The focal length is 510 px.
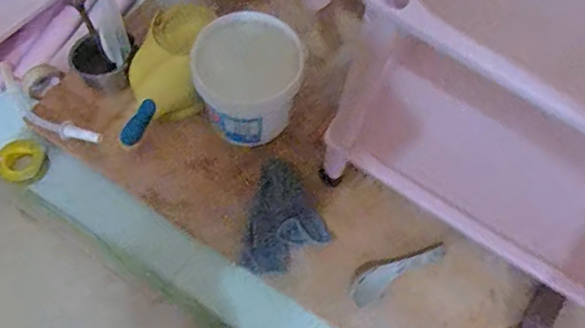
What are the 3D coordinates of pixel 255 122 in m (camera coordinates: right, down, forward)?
(-0.043, -0.048, 0.600)

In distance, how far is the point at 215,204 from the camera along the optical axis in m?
0.63

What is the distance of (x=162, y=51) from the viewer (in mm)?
648

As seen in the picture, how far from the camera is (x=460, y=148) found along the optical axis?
1.968 ft

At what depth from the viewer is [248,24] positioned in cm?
59.8

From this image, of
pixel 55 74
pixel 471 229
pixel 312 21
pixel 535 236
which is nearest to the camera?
pixel 471 229

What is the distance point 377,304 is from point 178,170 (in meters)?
0.29

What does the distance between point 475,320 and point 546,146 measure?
0.21 metres

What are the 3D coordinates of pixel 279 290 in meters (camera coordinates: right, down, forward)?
(-0.014, 0.143, 0.581)

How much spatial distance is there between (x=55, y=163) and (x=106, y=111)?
0.295 feet

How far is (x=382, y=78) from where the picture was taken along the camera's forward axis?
1.865ft

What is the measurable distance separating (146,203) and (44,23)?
0.30 meters

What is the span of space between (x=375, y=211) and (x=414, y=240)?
57 mm

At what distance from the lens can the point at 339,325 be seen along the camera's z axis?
1.877ft

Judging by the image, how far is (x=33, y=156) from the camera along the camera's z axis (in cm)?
64.4

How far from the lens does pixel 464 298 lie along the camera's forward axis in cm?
58.3

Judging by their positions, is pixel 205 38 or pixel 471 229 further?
pixel 205 38

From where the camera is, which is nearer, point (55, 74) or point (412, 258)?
point (412, 258)

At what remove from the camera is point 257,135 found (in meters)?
0.63

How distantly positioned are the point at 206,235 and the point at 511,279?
0.36 m

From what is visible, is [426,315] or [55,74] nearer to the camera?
[426,315]

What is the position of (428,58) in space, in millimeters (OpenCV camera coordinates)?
(151, -118, 569)

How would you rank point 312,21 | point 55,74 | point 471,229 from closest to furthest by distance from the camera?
1. point 471,229
2. point 55,74
3. point 312,21
